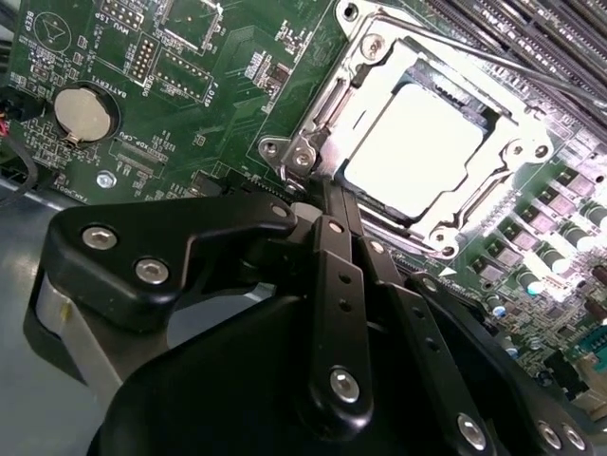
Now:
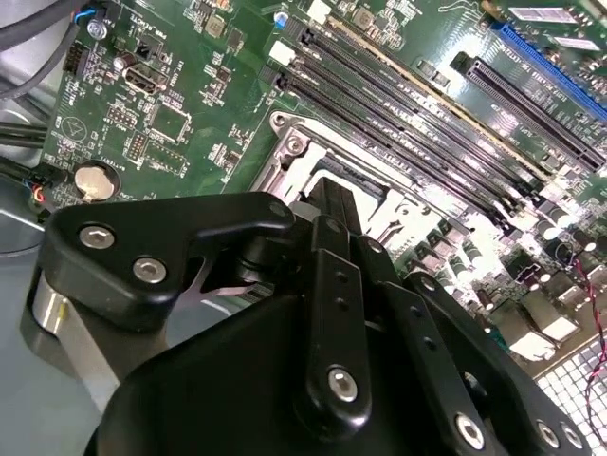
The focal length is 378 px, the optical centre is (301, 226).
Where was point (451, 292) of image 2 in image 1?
[563, 268]
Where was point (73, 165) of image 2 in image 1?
[53, 91]
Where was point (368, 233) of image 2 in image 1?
[463, 183]
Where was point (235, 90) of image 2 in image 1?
out of view
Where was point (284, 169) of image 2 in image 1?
[354, 86]
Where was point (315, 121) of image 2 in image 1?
[401, 12]
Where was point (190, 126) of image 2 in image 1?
[220, 25]
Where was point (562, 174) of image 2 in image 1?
out of view
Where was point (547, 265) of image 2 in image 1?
out of view
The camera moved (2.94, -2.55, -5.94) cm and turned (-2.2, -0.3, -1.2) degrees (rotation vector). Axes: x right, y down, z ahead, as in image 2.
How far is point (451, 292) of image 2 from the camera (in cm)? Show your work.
In image 1: (563, 268)
Lens distortion: small
Corrected for the turn = (563, 268) rotated by (2.2, 0.3, 1.2) degrees = (564, 259)
Disparity in x = 564 - 451 = 113 px
Pixels from centre = 564 - 301 = 263 px
Depth = (focal length × move right - pixels from centre × move ahead) / disparity = (378 × 2.94 - 263 × (-5.94)) / 113 = (1111.32 - (-1562.22)) / 113 = 2673.54 / 113 = 23.7 cm
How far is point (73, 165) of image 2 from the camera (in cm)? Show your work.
In image 1: (53, 91)
Lens distortion: small
Corrected for the turn = (53, 91) rotated by (2.2, 0.3, 1.2) degrees = (55, 70)
Disparity in y = 70 - 165 = -95 px
Pixels from centre = 70 - 226 = -156 px
Depth = (focal length × move down - pixels from centre × move ahead) / disparity = (378 × (-2.55) - (-156) × (-5.94)) / (-95) = (-963.9 - 926.64) / (-95) = -1890.54 / (-95) = 19.9 cm
